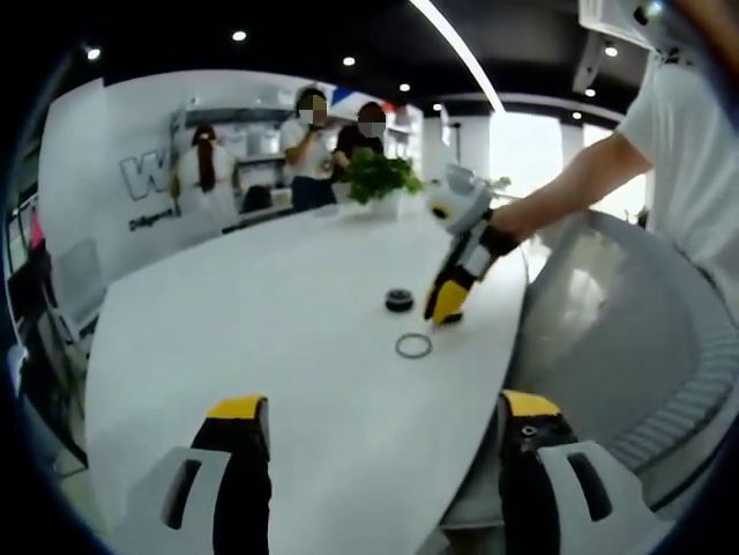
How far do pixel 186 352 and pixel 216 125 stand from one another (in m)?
2.769

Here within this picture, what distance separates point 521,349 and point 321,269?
1.369 ft

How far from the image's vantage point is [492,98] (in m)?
3.217

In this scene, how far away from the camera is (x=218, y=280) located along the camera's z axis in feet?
1.654

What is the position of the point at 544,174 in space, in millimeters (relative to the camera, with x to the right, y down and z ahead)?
(3448, -2273, 3862)

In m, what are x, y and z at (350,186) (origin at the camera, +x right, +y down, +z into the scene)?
(-0.118, -0.414, 0.989)

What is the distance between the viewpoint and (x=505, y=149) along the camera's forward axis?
13.752 ft

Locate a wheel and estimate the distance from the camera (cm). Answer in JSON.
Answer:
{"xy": [398, 301], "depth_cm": 35.7}

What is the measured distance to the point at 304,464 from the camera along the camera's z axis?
0.506 ft

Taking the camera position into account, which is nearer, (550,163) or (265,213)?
(265,213)

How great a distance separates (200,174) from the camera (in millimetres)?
1115

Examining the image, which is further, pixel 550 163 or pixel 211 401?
pixel 550 163

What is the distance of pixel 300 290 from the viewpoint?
44.0cm

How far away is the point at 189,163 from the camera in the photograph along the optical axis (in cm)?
107.1

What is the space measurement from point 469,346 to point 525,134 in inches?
221.81

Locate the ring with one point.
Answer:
(413, 346)

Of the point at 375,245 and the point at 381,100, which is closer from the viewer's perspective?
the point at 375,245

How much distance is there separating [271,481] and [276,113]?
115.21 inches

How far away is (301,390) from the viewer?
0.231 meters
